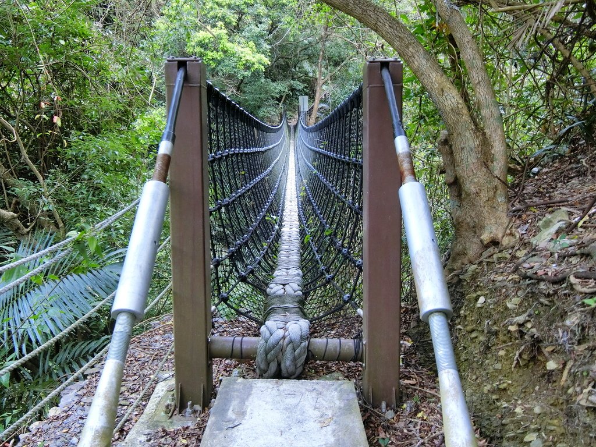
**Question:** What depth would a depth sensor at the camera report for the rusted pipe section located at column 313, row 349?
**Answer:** Approx. 9.0 ft

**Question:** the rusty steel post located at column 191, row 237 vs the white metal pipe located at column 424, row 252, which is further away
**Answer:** The rusty steel post

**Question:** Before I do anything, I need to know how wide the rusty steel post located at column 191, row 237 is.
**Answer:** Approx. 0.5 ft

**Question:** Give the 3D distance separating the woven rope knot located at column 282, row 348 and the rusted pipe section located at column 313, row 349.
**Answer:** Approx. 0.4 ft

